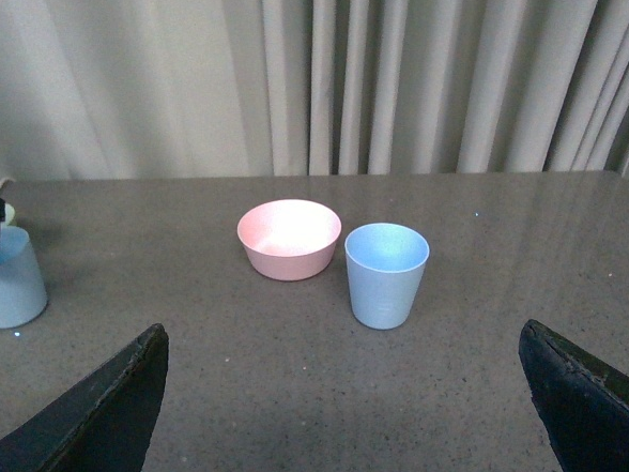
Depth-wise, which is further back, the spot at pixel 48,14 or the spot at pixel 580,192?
the spot at pixel 580,192
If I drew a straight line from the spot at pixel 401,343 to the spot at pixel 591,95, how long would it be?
50.6 centimetres
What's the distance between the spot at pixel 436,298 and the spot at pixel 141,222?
41.7 centimetres
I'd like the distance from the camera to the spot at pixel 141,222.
60.8 centimetres
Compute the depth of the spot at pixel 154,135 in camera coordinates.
69.9 centimetres
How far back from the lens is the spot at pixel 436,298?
46.5 centimetres
